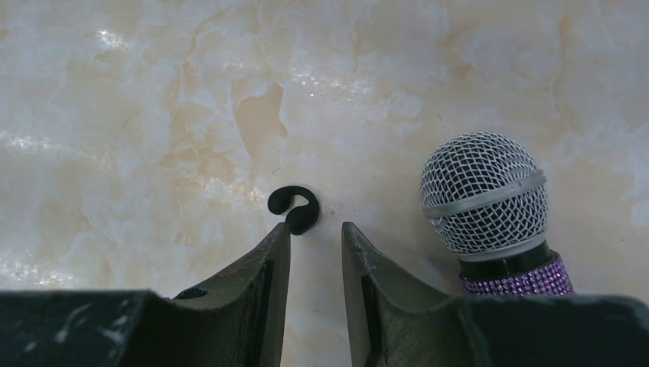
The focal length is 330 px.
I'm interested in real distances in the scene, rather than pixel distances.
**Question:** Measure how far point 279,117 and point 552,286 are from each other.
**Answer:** 5.8 in

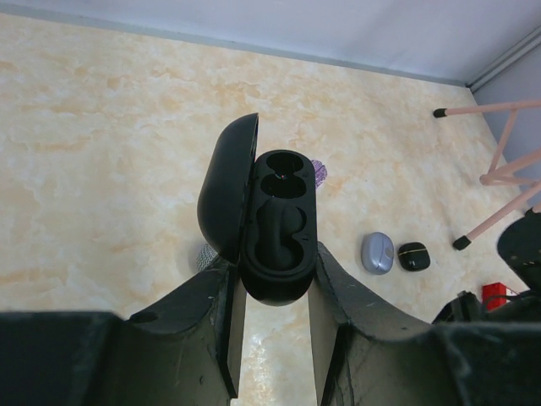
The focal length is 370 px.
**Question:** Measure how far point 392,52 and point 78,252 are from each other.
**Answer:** 27.6 in

